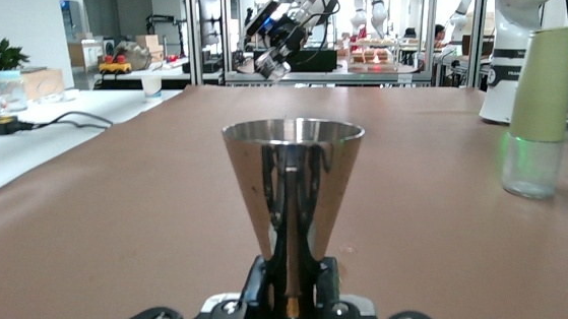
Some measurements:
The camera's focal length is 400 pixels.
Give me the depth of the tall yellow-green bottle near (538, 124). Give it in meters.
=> Roughly 0.535 m from the viewpoint.
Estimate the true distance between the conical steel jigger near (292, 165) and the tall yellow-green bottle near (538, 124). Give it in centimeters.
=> The distance is about 52.4 cm.
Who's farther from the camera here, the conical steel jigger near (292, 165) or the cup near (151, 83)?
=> My answer is the cup.
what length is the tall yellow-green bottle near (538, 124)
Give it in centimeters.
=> It's about 23.4 cm long.
